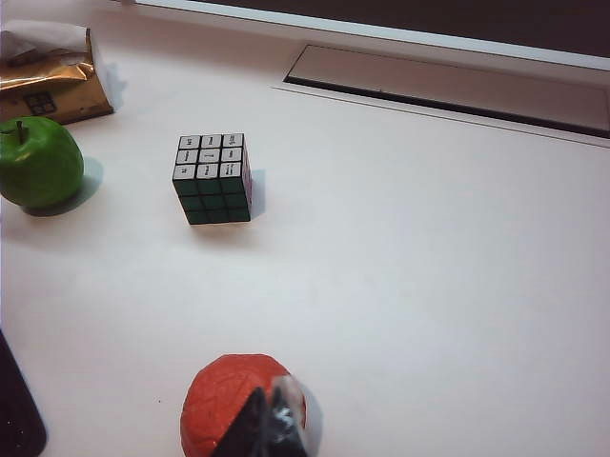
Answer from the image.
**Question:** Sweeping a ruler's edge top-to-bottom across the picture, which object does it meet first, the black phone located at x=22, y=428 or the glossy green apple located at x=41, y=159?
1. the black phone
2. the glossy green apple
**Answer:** 2

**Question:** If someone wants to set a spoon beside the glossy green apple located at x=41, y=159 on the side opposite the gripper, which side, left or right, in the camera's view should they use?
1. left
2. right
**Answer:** 1

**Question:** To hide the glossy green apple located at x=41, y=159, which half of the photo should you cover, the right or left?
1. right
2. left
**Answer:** 2

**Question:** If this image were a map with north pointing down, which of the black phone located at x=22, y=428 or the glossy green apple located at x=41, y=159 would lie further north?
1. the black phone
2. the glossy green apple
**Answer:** 1

